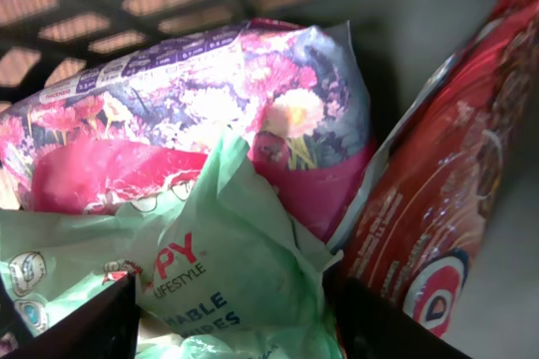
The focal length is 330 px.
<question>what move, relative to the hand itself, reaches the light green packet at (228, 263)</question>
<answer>Left: 0.1 inches, then up: 0.8 inches, then back: 0.4 inches.</answer>
